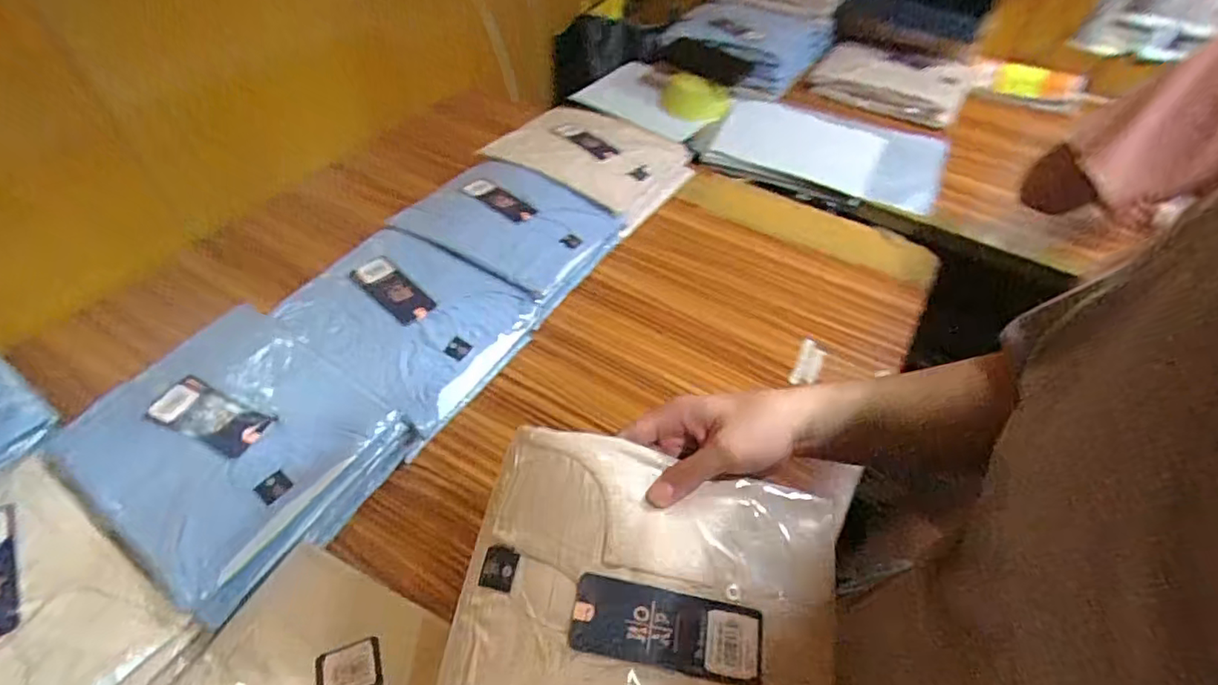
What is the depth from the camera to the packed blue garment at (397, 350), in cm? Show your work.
Edge pixels: (346, 255), (477, 393)
Real span across the line of sight ~ 21.7 cm
Span in pixels = sqrt((477 - 346)**2 + (393 - 255)**2) = 190 px
Focal length ~ 570 px
Depth = focal length * real span / span in pixels = 570 * 21.7 / 190 = 65.1 cm
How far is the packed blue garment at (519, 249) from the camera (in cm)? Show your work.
Edge pixels: (387, 221), (622, 228)
Real span across the line of sight ~ 32.4 cm
Span in pixels = sqrt((622 - 387)**2 + (228 - 221)**2) = 235 px
Depth = focal length * real span / span in pixels = 570 * 32.4 / 235 = 78.6 cm
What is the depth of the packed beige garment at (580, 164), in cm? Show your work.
Edge pixels: (479, 151), (693, 174)
Real span across the line of sight ~ 34.2 cm
Span in pixels = sqrt((693 - 479)**2 + (174 - 151)**2) = 215 px
Depth = focal length * real span / span in pixels = 570 * 34.2 / 215 = 90.7 cm
